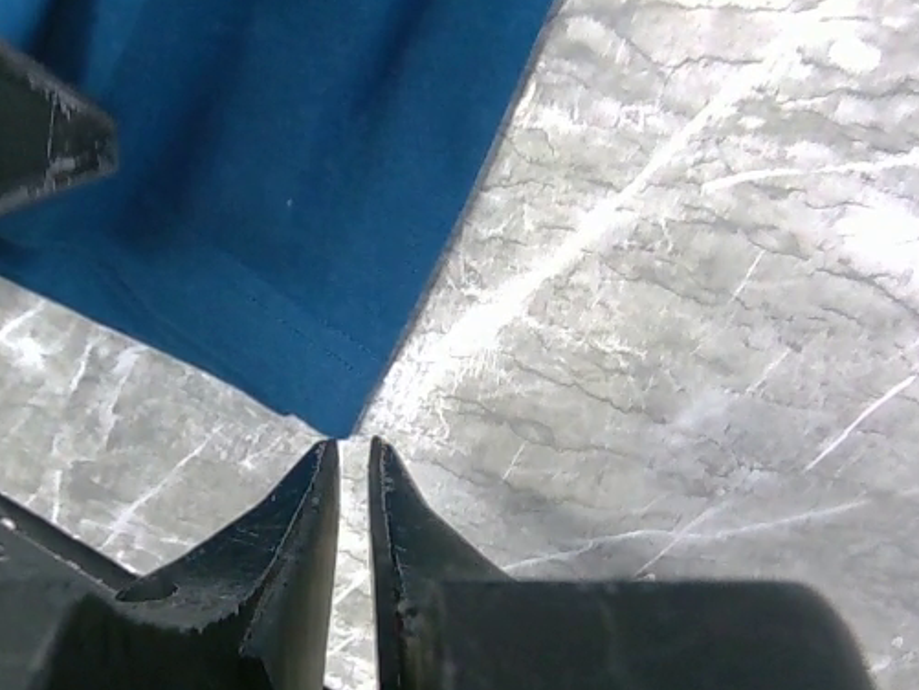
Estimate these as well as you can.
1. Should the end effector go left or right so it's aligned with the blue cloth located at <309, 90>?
Left
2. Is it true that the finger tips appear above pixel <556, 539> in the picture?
Yes
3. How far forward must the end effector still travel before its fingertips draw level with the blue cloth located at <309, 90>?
87 mm
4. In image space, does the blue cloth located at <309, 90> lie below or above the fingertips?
Above
